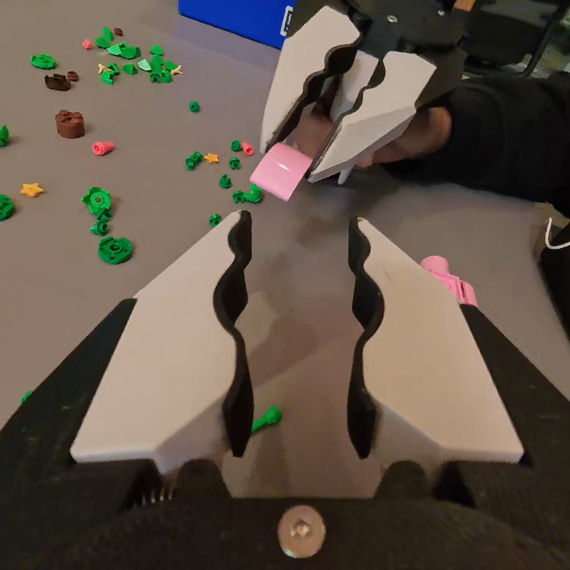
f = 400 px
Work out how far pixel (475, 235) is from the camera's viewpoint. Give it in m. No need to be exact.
about 0.31 m
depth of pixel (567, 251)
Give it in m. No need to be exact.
about 0.28 m
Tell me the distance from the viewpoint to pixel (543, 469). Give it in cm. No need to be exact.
about 6 cm
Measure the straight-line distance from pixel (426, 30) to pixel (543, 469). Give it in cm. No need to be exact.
about 22 cm
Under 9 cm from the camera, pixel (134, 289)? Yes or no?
no
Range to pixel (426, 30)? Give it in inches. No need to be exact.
about 8 in
